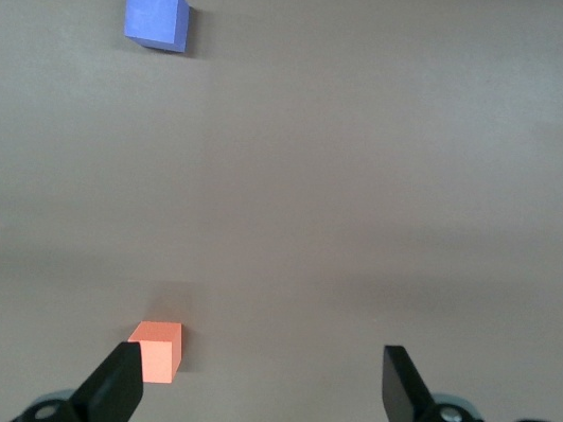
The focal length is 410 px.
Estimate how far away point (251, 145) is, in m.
0.579
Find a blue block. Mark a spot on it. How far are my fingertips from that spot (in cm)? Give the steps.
Where the fingertips would meet: pixel (266, 352), depth ~ 16.4 cm
Blue block: pixel (157, 11), depth ~ 49.4 cm
Forward = object depth - fingertip depth = 49.4 - 16.4 = 33.0 cm
Right of the fingertips ~ -15.4 cm
Down from the fingertips ~ -29.2 cm
Total distance = sqrt(forward**2 + right**2 + down**2) = sqrt(33.0**2 + (-15.4)**2 + (-29.2)**2) = 46.7 cm
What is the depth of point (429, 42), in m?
0.565
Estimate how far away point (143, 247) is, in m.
0.599
